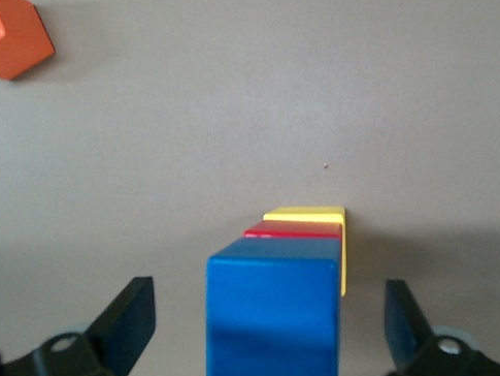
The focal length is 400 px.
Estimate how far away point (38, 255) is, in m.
0.31
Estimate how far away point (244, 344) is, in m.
0.13
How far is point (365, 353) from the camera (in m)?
0.28
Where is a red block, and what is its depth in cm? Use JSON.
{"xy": [267, 228], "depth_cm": 19.9}
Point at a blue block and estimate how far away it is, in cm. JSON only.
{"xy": [273, 288], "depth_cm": 13.5}
